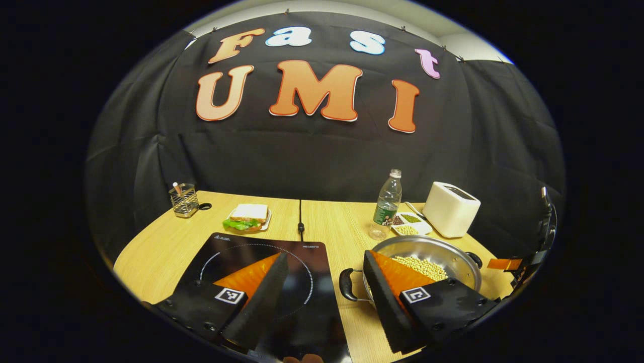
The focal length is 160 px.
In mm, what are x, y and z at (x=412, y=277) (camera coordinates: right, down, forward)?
(68, 79, 86)

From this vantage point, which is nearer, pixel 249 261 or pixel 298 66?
pixel 249 261

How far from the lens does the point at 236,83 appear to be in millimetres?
480

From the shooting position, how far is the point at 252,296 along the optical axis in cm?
7.0

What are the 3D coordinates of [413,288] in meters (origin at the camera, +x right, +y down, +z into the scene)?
(0.061, 0.078, 0.071)

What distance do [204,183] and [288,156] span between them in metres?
0.515

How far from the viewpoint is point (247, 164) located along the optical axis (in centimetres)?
67.2

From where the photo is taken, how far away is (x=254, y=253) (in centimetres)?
29.0

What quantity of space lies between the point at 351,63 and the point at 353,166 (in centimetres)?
52.5

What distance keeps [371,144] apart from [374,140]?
0.025 metres

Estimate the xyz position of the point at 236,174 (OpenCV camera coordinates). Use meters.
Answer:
(-0.402, -0.052, 0.691)

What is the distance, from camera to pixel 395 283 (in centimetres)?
8.4

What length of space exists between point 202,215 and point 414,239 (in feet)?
2.223

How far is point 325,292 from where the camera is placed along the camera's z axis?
0.214 m

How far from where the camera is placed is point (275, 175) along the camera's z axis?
706 mm

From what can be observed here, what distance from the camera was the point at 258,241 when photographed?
0.331 metres

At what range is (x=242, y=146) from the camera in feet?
2.073

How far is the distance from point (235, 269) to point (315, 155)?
0.564 meters

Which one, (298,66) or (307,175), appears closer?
(298,66)

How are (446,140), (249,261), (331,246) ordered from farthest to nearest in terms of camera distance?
(446,140) → (331,246) → (249,261)

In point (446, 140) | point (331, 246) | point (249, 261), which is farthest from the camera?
point (446, 140)

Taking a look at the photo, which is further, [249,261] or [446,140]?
[446,140]

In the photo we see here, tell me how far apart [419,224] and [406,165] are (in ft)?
1.132
